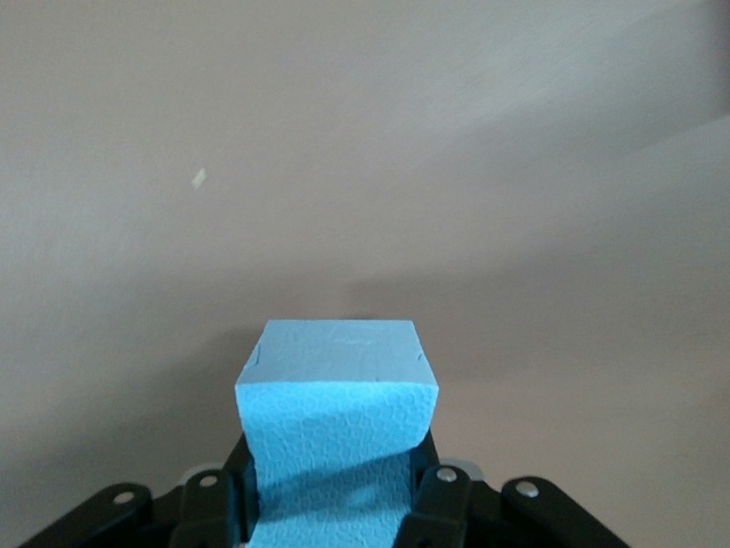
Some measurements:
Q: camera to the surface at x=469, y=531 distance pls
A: about 4.0 inches
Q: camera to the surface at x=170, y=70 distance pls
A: about 8.5 inches
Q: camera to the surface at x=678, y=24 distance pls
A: about 9.1 inches
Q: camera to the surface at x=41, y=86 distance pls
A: about 8.4 inches
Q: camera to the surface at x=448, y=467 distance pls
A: about 4.6 inches
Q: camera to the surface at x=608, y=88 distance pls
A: about 9.2 inches
